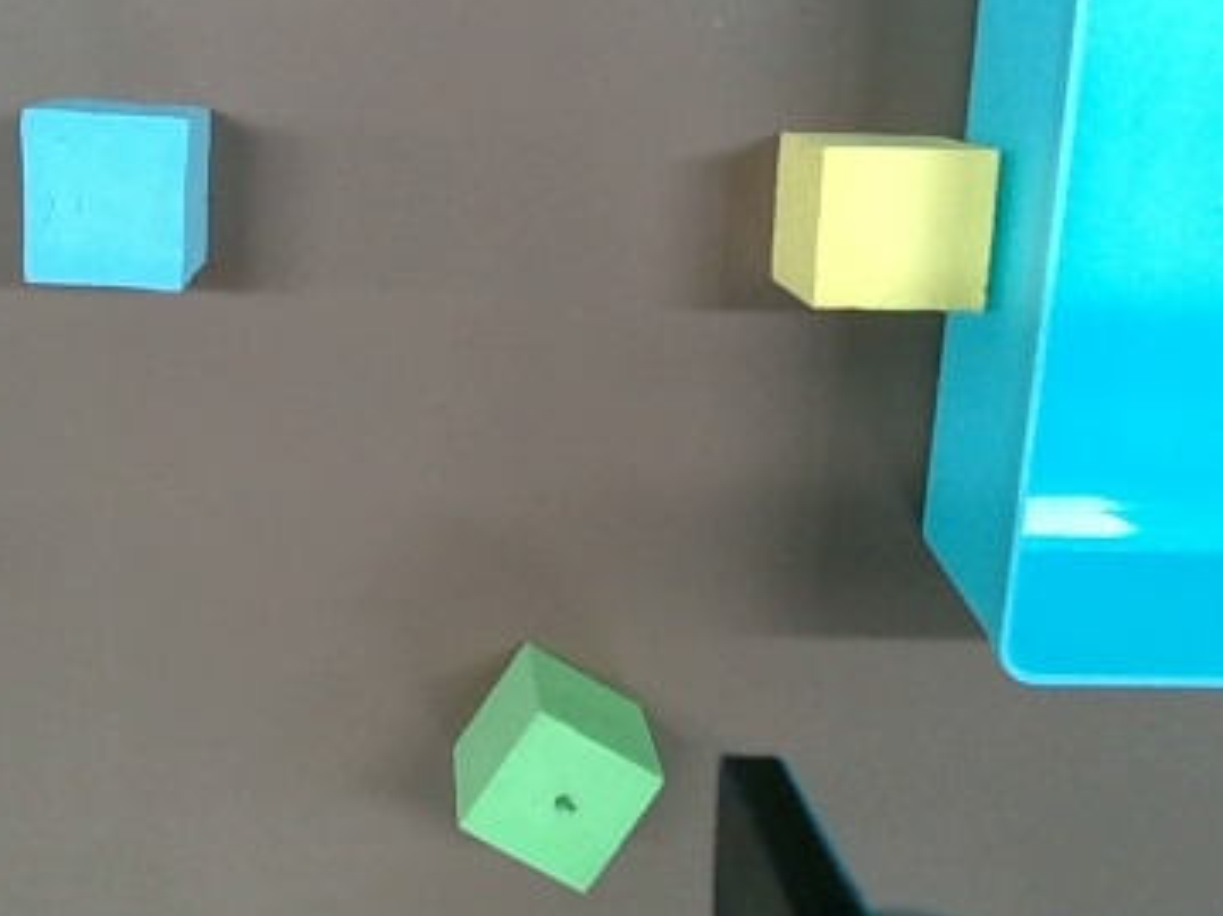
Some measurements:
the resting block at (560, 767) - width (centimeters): 8.1
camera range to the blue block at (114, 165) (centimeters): 47.0
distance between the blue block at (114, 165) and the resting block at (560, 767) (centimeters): 28.9
